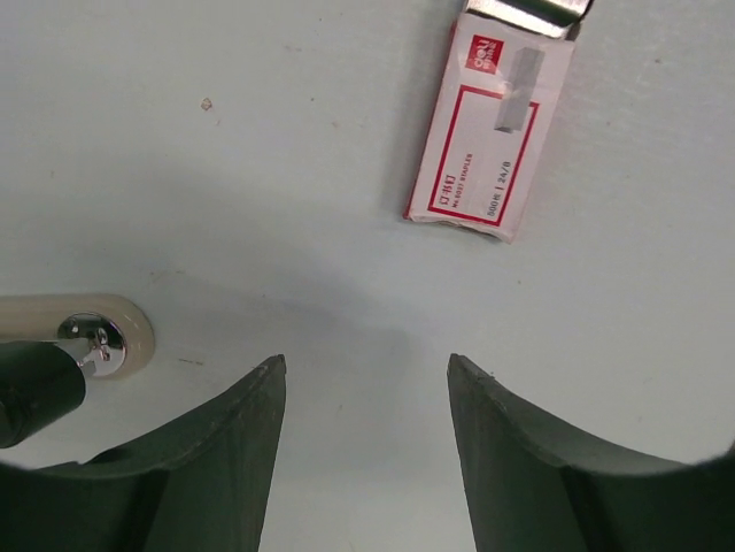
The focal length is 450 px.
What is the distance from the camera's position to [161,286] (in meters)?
0.179

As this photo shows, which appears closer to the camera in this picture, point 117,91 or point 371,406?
point 117,91

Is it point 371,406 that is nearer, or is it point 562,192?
point 562,192

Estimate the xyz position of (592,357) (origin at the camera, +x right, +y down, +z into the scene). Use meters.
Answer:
(0.090, 0.032, 0.181)

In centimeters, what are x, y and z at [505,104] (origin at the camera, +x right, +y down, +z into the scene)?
(4.3, -5.5, 14.1)

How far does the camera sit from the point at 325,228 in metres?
0.168

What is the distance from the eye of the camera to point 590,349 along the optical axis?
180mm

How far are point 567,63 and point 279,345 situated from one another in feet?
0.473

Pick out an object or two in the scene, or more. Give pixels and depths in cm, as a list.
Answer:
- stapler (115, 327): 17.5 cm

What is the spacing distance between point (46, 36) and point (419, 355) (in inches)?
6.91

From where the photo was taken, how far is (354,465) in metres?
0.204

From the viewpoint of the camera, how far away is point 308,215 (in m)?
0.167

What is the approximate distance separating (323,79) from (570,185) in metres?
0.094

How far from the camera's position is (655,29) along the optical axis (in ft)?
0.469

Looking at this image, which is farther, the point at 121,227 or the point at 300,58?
the point at 121,227

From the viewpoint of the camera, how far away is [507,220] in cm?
15.4

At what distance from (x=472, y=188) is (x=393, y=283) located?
4.7cm

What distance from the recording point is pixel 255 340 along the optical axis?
0.185 meters
